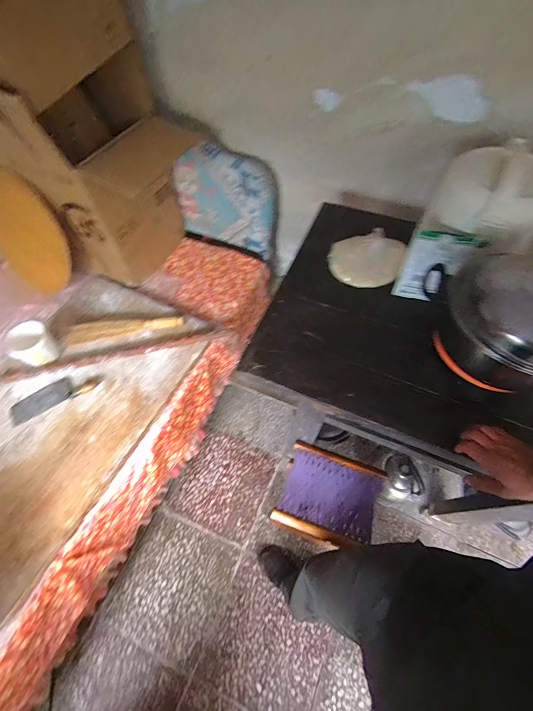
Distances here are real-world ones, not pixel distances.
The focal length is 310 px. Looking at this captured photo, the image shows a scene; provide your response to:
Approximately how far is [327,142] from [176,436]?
125.7cm

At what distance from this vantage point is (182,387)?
1159 millimetres

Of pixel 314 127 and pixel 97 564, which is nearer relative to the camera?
pixel 97 564

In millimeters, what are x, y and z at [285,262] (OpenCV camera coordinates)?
(98, -467, 1581)

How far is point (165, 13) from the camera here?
961 mm

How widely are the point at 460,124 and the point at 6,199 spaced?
5.252 feet

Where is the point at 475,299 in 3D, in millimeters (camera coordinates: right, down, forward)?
(425, -113, 638)

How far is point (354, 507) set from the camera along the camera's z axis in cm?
105.9

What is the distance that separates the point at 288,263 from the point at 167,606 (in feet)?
5.060

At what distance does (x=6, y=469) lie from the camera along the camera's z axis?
953 mm

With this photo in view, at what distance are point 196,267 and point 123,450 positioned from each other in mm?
867

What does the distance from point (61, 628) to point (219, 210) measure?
5.219 feet

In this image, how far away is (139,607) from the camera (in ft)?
3.880

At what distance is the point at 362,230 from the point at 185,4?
0.848 m

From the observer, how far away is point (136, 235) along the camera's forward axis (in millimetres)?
1279

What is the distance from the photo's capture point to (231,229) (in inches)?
57.03

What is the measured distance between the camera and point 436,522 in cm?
136.4

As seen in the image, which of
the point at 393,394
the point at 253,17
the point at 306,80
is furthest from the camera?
the point at 306,80

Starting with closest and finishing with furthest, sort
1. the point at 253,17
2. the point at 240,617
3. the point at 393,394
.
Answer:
the point at 393,394
the point at 253,17
the point at 240,617

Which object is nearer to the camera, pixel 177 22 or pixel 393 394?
pixel 393 394

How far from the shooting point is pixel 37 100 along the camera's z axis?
0.809 metres

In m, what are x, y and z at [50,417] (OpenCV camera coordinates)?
(-0.722, 0.208, 1.048)

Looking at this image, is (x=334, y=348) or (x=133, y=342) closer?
(x=334, y=348)
